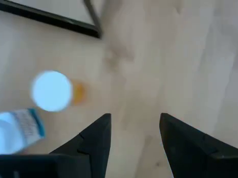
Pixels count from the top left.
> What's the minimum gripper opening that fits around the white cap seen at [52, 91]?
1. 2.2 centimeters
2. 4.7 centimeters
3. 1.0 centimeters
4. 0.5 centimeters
2
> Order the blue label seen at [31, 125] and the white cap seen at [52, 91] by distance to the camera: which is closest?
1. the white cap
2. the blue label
1
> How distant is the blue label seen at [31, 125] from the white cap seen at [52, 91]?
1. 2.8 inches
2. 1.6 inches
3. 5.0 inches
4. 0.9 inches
1
